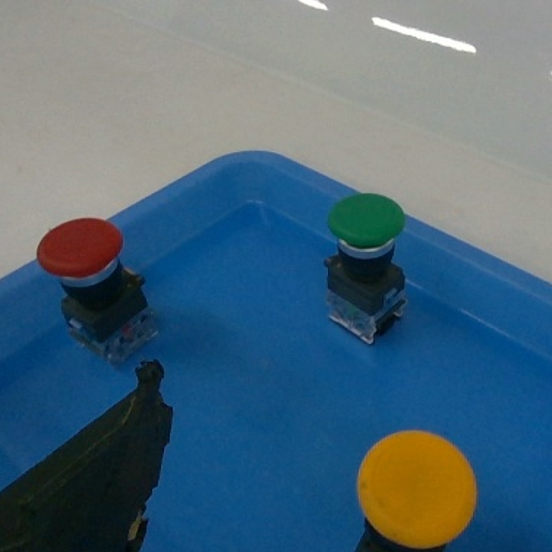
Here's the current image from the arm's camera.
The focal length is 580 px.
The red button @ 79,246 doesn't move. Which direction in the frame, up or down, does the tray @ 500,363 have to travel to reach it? up
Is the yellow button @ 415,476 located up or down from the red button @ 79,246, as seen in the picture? down
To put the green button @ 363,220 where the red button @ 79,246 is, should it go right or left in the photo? left
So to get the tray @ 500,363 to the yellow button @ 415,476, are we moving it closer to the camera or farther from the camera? closer
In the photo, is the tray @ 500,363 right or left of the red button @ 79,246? right
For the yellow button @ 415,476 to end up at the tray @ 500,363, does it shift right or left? right
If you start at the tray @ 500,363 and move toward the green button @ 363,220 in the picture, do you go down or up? up
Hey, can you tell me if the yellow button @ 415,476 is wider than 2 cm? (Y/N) Y
